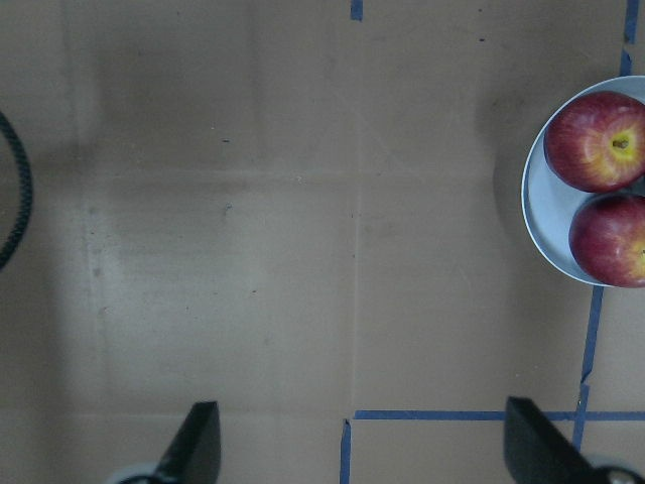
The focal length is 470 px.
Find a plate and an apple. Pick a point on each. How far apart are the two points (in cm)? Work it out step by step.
Plate: at (551, 202), depth ≈ 41.3 cm
Apple: at (595, 140), depth ≈ 34.4 cm
Difference in the image plane ≈ 4.0 cm
Depth difference = 41.3 − 34.4 = 6.9 cm
Distance = √(difference in the image plane² + depth difference²) = √(4.0² + 6.9²) = 8.0 cm
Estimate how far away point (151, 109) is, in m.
0.411
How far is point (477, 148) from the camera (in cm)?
41.5
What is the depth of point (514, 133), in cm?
41.3
